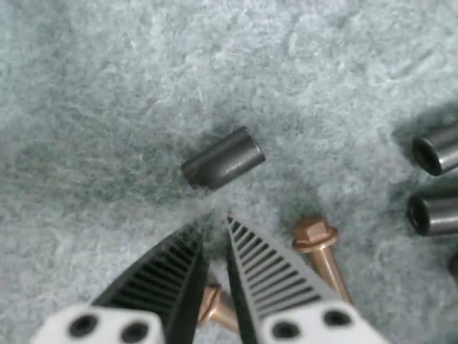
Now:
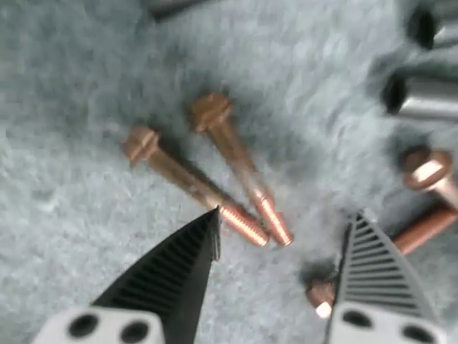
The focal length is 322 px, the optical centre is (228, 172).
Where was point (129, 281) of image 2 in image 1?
on the gripper
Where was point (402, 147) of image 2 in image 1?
[443, 257]
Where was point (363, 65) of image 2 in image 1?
[383, 194]
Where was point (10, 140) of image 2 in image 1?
hidden
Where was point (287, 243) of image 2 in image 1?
out of view
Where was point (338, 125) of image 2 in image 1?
[377, 249]
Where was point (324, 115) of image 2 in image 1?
[361, 242]
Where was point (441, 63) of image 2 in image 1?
[452, 179]
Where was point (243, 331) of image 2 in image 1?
out of view
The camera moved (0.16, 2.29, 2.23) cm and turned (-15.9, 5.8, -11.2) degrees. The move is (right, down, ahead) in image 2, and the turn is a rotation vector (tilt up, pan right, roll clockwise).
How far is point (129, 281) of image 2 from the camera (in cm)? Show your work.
Same point in image 1: it moves with the camera, so can't triangulate
Estimated depth ≈ 9.0 cm
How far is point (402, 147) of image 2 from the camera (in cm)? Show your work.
Same point in image 1: (443, 257)
Lens distortion: small
Without the rotation = (443, 257) rotated by (15.9, -5.8, 11.2) degrees = (380, 197)
Shift in y = 197 - 147 = 50 px
Pixels from centre = 197 - 172 = 25 px
Depth = (focal length · move down - pixels from centre · move ahead) / shift = (322 · 2.29 - 25 · 2.23) / 50 = (737.38 - 55.75) / 50 = 681.63 / 50 = 13.6 cm
